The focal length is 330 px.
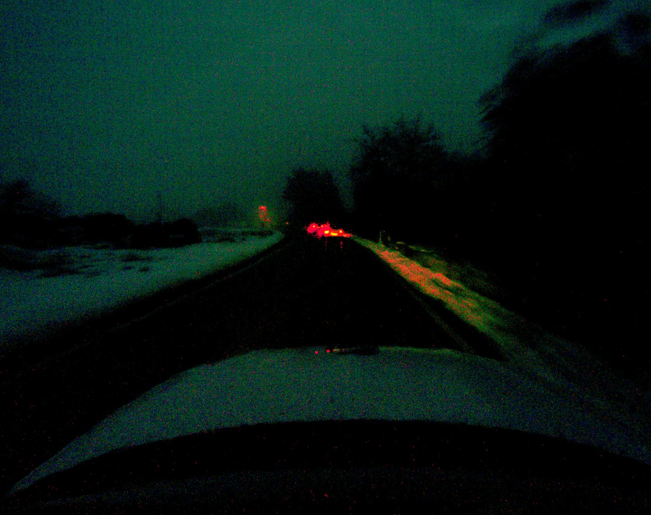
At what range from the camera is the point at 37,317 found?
5.83 m

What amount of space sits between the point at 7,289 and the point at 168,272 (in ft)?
10.8

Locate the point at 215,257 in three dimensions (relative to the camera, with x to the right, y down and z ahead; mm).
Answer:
(-4789, -79, 15236)

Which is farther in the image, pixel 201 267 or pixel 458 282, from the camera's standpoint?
pixel 201 267

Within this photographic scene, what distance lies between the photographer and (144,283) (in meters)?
8.59

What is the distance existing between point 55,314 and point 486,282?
291 inches

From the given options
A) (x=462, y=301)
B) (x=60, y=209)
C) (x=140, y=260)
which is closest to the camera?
(x=462, y=301)

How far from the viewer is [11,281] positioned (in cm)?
899

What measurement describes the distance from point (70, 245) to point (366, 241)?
17.5 meters

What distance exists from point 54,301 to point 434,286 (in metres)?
7.66

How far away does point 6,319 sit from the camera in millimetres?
5622

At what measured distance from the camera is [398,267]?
1034 centimetres

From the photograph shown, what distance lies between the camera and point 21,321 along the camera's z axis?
18.4 feet

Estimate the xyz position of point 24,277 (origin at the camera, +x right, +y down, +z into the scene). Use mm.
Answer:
(-8189, 471, 9817)

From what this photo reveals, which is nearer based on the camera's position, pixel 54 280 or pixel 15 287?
pixel 15 287

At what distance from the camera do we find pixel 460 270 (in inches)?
281

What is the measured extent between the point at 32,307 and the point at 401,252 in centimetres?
1135

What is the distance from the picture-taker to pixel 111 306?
644 centimetres

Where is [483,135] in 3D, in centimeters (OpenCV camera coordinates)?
(285, -214, 549)

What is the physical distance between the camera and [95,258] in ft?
44.4

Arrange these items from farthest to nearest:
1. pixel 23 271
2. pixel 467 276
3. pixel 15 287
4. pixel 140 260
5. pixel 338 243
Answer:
pixel 338 243, pixel 140 260, pixel 23 271, pixel 15 287, pixel 467 276

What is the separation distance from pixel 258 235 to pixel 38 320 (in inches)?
1003

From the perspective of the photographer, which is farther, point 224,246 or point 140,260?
point 224,246
